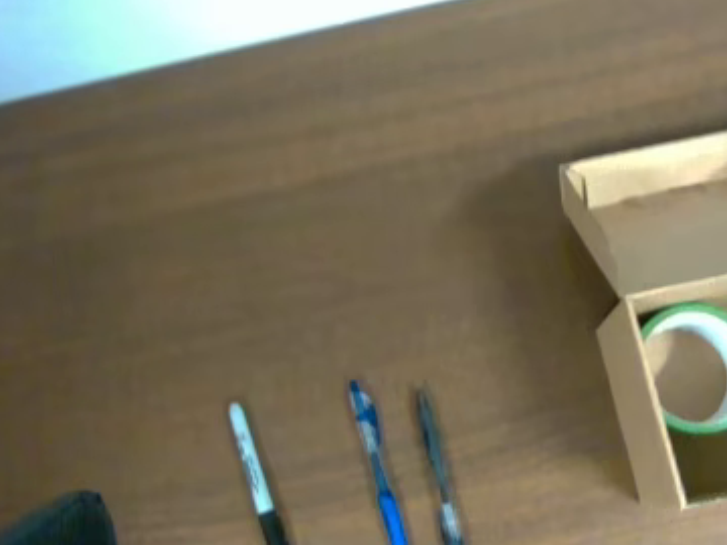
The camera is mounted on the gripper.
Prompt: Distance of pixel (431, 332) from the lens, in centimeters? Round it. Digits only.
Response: 52

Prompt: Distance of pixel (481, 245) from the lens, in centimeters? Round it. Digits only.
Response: 54

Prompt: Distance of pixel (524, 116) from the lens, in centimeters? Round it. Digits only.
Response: 57

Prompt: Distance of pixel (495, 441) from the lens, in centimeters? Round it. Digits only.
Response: 49

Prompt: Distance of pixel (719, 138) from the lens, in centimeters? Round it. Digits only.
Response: 49

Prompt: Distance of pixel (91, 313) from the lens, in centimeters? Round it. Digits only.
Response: 58

